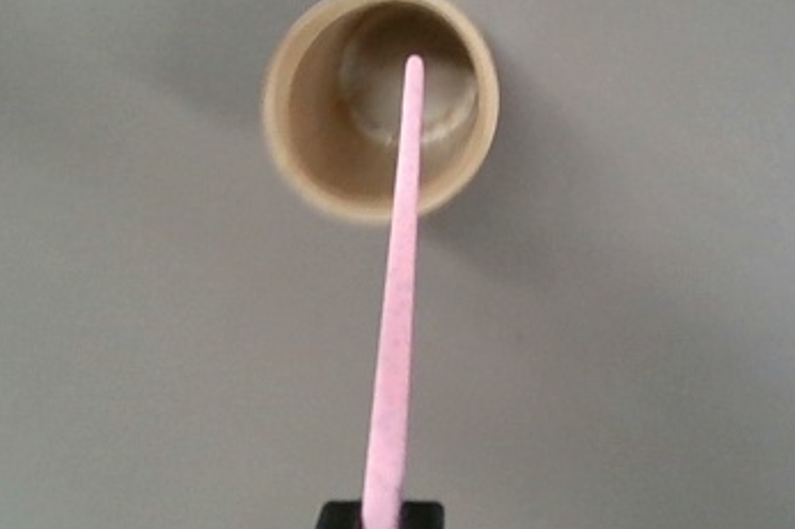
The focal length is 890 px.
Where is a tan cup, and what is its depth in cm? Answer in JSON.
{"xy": [333, 81], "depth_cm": 41.1}
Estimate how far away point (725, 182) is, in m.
0.434
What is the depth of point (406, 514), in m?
0.150
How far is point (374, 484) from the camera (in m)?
0.158
